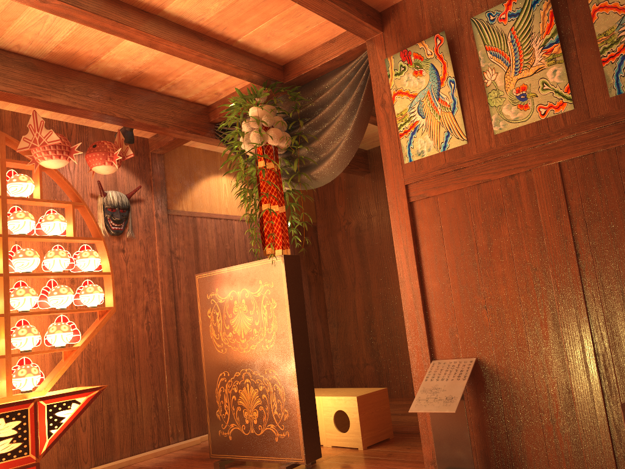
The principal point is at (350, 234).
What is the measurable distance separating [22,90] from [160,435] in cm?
263

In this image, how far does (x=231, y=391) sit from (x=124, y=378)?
112 centimetres

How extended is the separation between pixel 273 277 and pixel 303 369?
1.88 feet

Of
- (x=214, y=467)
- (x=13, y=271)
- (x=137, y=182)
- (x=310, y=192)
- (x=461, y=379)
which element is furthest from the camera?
(x=310, y=192)

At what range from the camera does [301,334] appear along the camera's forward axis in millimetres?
3213

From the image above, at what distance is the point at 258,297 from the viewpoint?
3.31 m

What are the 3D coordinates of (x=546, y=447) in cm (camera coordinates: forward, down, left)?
(245, 96, -89)

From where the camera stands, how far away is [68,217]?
3351 mm

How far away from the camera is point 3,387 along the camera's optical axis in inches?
114

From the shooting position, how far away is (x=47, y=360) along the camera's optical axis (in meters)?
3.63

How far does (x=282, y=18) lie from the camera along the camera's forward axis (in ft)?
9.99

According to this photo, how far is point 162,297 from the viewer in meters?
4.37

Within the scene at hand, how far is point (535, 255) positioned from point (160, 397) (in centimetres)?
312

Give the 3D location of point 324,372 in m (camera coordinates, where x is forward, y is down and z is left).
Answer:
(5.70, 1.46, 0.27)

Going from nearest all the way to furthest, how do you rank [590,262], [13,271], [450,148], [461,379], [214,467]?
1. [590,262]
2. [461,379]
3. [450,148]
4. [13,271]
5. [214,467]

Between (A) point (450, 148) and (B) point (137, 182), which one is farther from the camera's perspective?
(B) point (137, 182)

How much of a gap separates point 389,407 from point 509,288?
4.94 feet

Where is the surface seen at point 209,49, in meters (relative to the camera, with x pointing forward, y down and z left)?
(3.11, -1.07, 0.81)

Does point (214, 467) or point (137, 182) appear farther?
point (137, 182)

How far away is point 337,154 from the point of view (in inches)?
131

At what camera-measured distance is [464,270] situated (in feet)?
8.98

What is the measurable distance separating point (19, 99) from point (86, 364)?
6.08ft

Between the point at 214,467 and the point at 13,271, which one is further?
the point at 214,467
